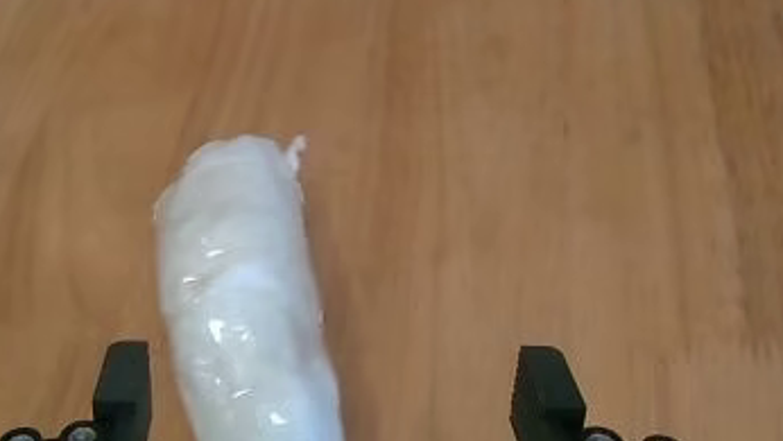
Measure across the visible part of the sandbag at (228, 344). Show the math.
Actual span: about 4.4 cm
Edges: (172, 353), (325, 331)
Span in pixels = sqrt((325 - 172)^2 + (353 - 331)^2) = 155 px
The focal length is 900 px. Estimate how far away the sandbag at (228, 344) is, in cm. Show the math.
Distance = focal length * actual span / span in pixels = 900 * 4.4 / 155 = 25.5 cm
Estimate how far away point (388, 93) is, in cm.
33.9
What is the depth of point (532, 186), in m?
0.29
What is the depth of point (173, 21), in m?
0.42
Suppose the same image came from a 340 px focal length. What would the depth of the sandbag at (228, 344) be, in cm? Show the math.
Distance = focal length * actual span / span in pixels = 340 * 4.4 / 155 = 9.7 cm
